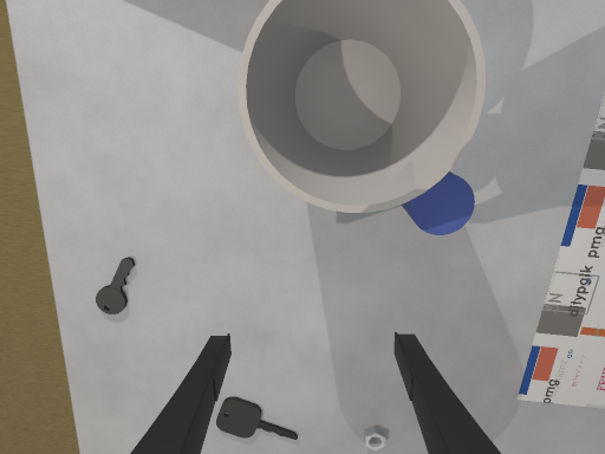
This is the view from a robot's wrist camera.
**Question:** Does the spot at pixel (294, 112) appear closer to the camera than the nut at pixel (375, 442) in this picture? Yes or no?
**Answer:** Yes

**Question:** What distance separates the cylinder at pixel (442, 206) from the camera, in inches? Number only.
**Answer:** 7.6

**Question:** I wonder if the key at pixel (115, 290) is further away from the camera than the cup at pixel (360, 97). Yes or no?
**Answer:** Yes

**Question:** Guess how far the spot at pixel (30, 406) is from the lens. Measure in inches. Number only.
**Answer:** 41.5

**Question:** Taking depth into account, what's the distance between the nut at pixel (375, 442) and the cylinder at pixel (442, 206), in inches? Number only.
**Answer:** 7.1

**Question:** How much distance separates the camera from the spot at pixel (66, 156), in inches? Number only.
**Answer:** 9.4

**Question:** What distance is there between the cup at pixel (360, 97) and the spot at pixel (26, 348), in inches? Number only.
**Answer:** 43.7

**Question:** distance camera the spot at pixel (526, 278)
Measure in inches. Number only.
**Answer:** 9.7

